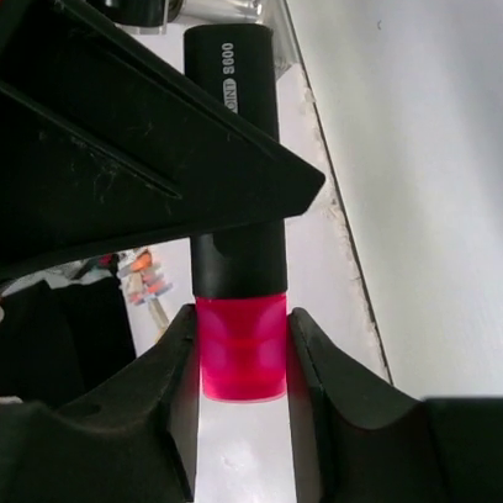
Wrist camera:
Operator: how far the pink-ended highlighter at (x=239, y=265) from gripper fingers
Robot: roughly 2.3 centimetres
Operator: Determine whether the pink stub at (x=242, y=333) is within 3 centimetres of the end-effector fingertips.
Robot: yes
